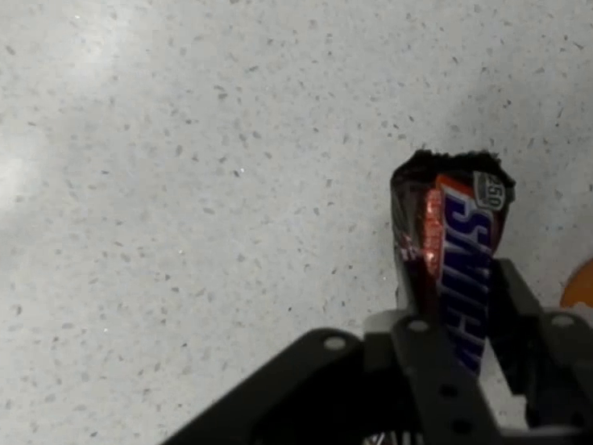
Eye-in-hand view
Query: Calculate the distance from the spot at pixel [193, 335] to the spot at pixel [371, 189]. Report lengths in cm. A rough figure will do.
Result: Roughly 9 centimeters
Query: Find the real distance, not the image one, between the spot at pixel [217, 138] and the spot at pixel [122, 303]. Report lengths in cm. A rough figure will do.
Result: Roughly 7 centimeters
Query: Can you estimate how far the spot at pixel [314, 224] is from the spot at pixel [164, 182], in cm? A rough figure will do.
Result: Roughly 6 centimeters
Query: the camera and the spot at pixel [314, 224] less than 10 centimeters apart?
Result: No
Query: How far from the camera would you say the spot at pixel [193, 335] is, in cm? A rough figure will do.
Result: Roughly 23 centimeters
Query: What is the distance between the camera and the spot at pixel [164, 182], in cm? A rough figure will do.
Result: Roughly 23 centimeters
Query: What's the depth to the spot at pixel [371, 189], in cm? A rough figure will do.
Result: Roughly 24 centimeters
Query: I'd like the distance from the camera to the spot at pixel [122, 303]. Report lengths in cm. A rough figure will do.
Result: Roughly 23 centimeters
